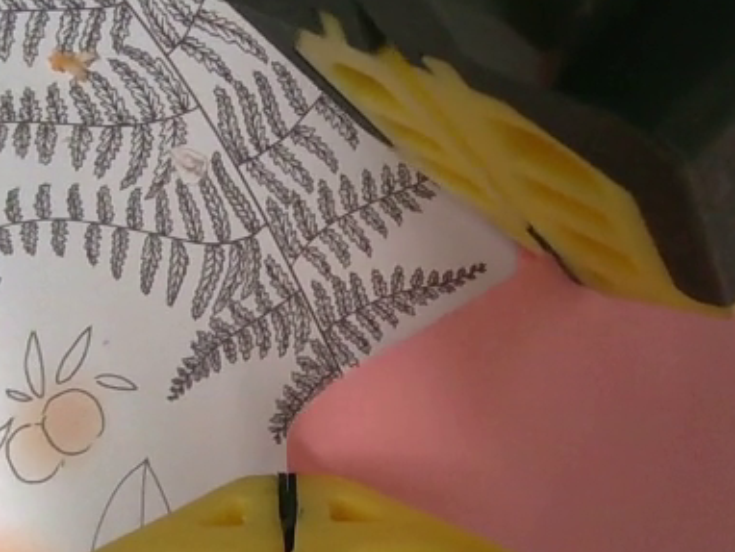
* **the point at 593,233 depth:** 8cm
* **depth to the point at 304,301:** 13cm
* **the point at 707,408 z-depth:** 15cm
